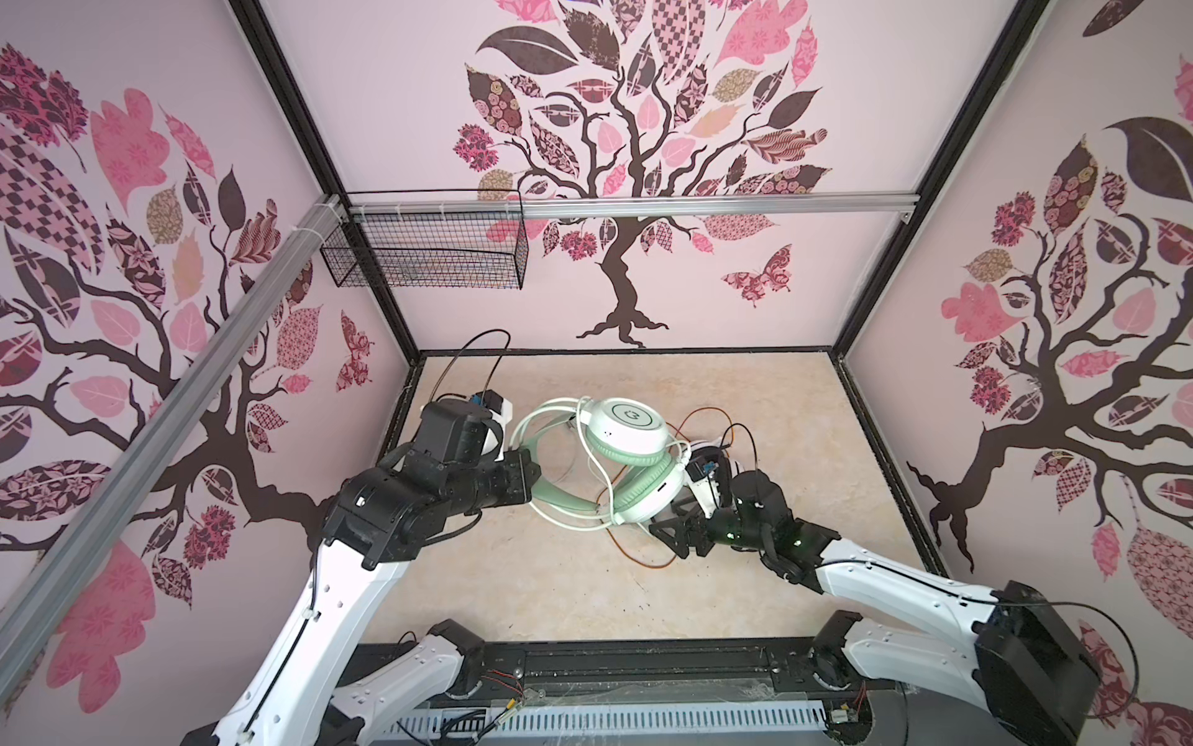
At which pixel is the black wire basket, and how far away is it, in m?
(475, 251), 0.807 m
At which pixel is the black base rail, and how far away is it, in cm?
(676, 672), 76.8 cm
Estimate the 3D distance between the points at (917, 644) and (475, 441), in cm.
59.0
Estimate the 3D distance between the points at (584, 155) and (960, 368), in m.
0.83
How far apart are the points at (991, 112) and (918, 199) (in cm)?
16.9
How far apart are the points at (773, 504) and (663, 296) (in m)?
0.68
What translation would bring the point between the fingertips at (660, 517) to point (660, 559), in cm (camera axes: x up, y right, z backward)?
-10.3, 0.8, -7.8
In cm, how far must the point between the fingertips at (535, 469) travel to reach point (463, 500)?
17.8
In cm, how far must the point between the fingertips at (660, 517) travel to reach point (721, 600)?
20.1
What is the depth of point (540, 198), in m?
0.94
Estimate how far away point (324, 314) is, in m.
0.88
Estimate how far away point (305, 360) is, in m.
0.84
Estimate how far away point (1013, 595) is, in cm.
44.8
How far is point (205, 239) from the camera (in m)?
0.63
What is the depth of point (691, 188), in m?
0.94
